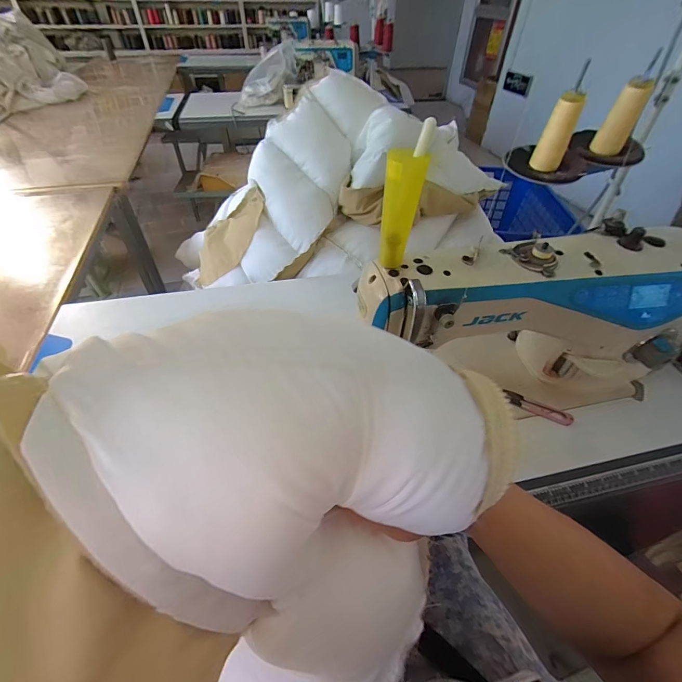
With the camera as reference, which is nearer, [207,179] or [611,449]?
[611,449]

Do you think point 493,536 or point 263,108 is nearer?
point 493,536

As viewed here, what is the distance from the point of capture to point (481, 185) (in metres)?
0.840

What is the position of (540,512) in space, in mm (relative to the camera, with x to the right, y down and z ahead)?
(142, 122, 246)

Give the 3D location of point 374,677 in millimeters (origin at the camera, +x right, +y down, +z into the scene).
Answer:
(22, 228, 235)

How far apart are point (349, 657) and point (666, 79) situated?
0.893 metres

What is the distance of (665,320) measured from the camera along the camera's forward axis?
39.4 centimetres

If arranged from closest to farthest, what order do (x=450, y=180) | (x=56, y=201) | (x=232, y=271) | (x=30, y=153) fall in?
(x=232, y=271) → (x=450, y=180) → (x=30, y=153) → (x=56, y=201)

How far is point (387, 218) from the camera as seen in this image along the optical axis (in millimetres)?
353

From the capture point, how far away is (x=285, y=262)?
75.7cm

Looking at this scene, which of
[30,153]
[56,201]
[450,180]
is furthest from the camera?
[56,201]

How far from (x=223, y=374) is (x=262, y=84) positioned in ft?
6.110

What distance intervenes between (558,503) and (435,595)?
0.221 meters

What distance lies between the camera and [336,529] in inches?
6.21

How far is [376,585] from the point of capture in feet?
0.603

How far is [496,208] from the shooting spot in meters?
2.128

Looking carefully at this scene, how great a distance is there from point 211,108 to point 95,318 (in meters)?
1.399

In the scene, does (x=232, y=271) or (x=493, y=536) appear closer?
(x=493, y=536)

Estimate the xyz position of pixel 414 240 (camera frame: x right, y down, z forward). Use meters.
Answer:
(0.166, -0.228, 0.784)

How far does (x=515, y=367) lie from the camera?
1.865 feet

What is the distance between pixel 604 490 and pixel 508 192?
196.0 centimetres

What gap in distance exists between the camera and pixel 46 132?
158.6 cm
